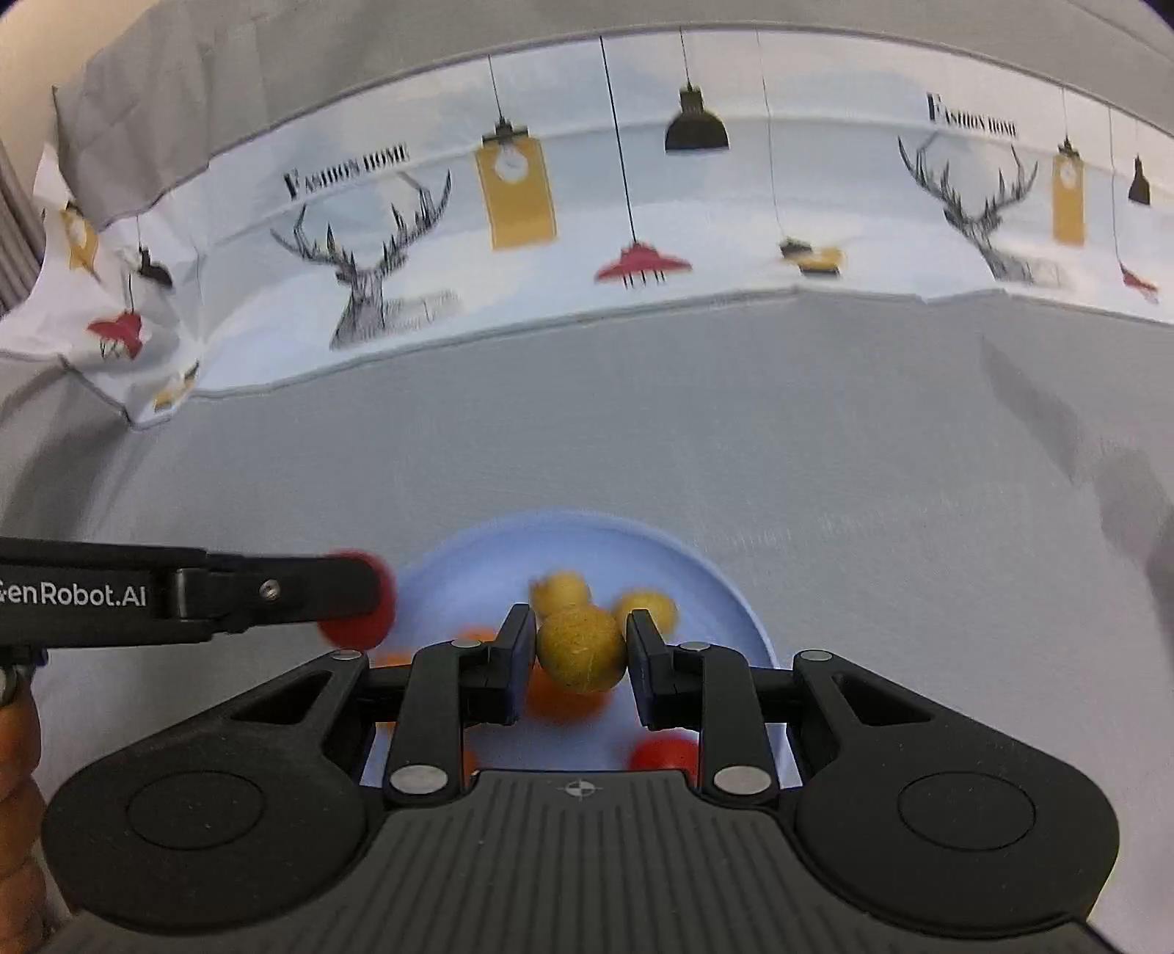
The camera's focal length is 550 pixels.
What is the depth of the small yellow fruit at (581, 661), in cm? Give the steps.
Actual size ≈ 2.2 cm
Edge pixels: (581, 605), (581, 692)
Size in the image = 692 − 605 = 87 px
Distance = focal length × actual size / size in the image = 550 × 2.2 / 87 = 13.9 cm
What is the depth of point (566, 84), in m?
0.374
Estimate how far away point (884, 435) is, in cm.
29.2
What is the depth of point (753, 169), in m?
0.414
